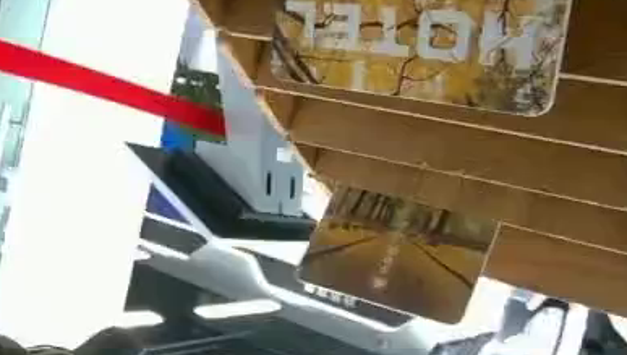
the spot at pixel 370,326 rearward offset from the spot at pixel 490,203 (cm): 748
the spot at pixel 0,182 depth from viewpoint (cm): 314
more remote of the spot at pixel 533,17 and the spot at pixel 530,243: spot at pixel 530,243
